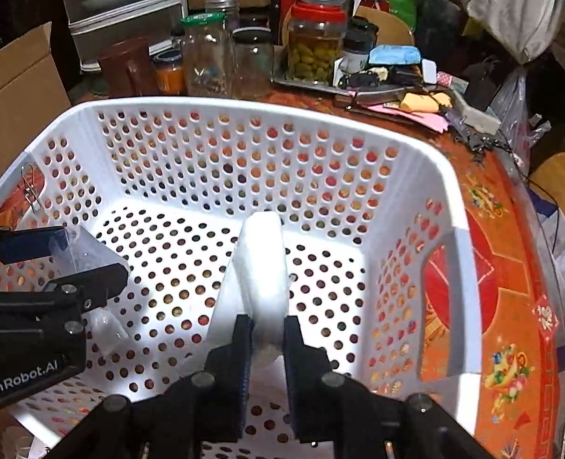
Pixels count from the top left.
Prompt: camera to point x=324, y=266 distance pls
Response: 9.5 in

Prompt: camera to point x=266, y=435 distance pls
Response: 6.2 in

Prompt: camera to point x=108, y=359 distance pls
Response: 6.9 in

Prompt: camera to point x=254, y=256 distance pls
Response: 5.2 in

